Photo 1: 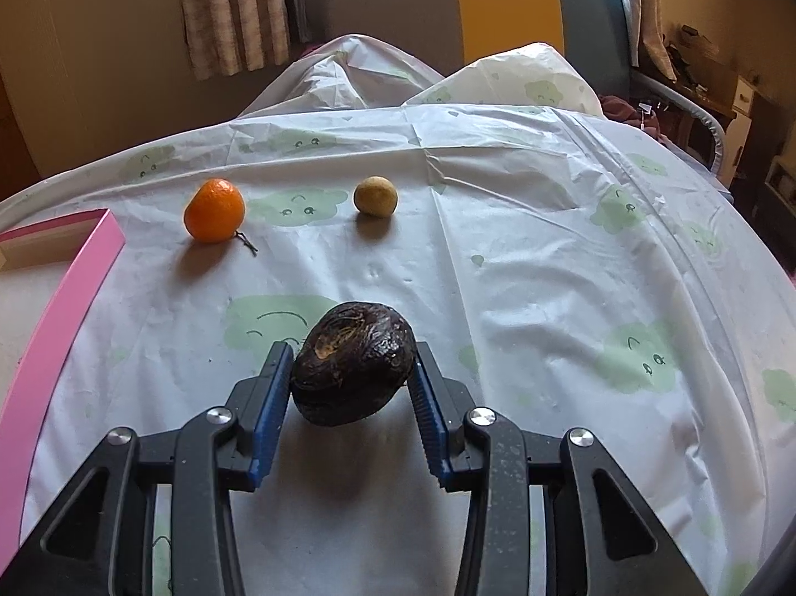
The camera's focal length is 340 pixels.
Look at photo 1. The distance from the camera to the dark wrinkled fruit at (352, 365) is 97 mm.
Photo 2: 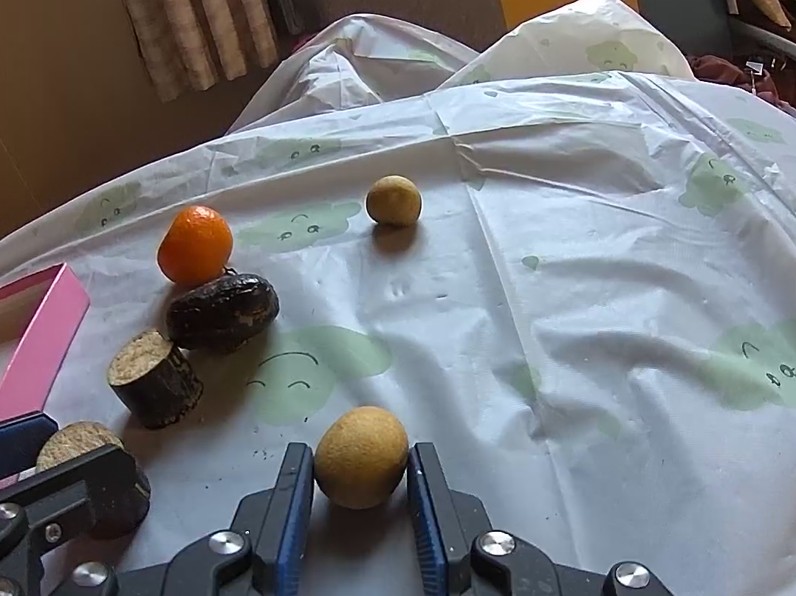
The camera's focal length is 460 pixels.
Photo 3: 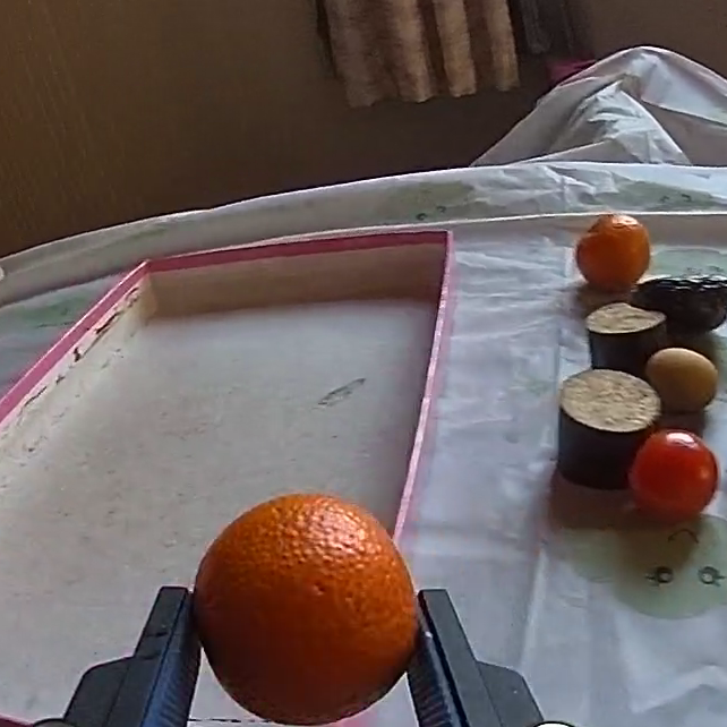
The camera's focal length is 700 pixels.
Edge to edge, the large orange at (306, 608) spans 34 mm.
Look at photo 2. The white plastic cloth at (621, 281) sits 156 mm from the camera.
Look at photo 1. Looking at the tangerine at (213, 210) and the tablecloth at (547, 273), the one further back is the tangerine.
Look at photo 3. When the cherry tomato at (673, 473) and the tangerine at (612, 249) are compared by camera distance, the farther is the tangerine.
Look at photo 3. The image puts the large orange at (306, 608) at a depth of 99 mm.
